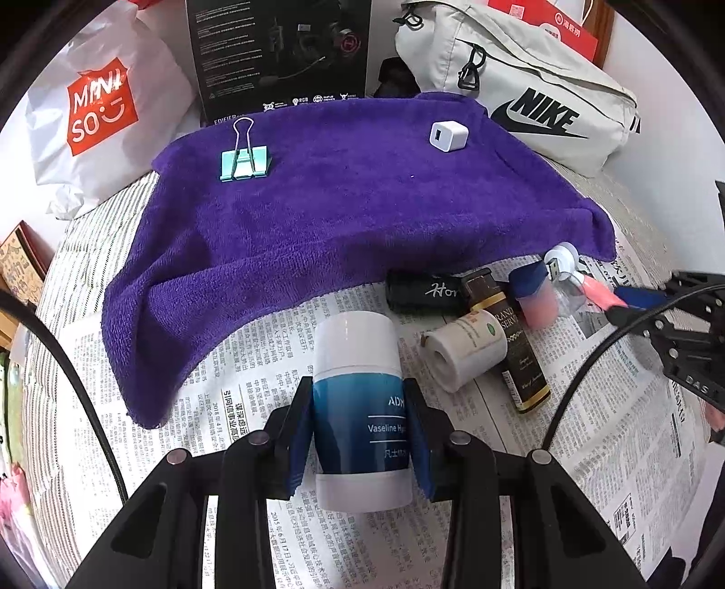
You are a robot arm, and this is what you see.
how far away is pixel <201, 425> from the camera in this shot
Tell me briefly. Pixel <201, 425> appears at a camera distance of 4.5 inches.
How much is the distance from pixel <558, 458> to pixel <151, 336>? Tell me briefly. As the crow flies, pixel <558, 458> to pixel <151, 336> is 8.4 inches.
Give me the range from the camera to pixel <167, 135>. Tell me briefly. From the lens, pixel <167, 135> is about 8.3 inches away.
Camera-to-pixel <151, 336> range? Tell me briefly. Along the camera's viewing axis, pixel <151, 336> is 4.1 inches out.
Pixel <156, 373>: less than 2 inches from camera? no
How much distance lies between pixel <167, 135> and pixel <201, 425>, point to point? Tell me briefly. The 3D distance between pixel <167, 135> and pixel <201, 425> comes to 12.2 inches.
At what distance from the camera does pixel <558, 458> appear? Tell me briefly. The range from the camera to pixel <558, 458> is 4.1 inches.
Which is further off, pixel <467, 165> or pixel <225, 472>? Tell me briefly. Comparing pixel <225, 472> and pixel <467, 165>, the more distant object is pixel <467, 165>.
